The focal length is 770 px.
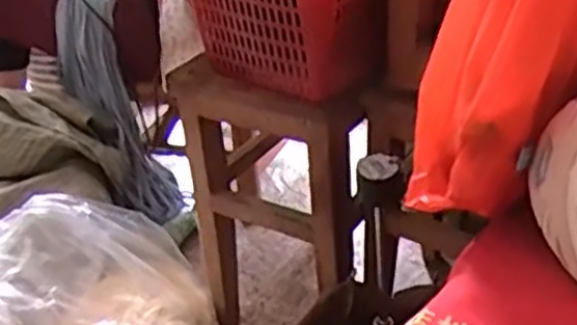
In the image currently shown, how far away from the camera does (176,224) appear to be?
1391mm

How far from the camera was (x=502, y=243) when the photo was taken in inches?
21.37

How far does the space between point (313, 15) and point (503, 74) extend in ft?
1.115

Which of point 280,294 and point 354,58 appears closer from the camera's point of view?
point 354,58

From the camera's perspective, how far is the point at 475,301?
20.01 inches

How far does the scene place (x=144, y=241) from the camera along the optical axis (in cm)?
112.4

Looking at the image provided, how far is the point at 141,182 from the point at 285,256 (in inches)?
12.80

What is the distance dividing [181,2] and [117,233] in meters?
0.349

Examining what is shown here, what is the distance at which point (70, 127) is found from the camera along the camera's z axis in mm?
1266

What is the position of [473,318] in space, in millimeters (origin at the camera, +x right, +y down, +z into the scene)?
(119, 100, 496)

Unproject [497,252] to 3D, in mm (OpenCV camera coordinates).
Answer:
(147, 63, 538)

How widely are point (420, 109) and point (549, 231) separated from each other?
0.434 ft

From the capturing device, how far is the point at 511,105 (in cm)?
49.4

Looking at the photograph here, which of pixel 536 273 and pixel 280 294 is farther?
pixel 280 294

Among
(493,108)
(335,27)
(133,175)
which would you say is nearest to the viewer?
(493,108)

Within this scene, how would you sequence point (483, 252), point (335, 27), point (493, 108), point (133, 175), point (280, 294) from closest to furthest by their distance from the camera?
point (493, 108) → point (483, 252) → point (335, 27) → point (280, 294) → point (133, 175)

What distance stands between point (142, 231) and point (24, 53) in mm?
655

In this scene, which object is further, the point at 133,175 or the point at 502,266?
the point at 133,175

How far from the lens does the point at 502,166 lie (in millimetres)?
523

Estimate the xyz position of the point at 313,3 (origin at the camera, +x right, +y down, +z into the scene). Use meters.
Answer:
(0.026, -0.161, 0.782)

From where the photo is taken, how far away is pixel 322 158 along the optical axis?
0.888 m

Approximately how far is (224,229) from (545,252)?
590mm

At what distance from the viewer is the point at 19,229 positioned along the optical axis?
1.036 meters
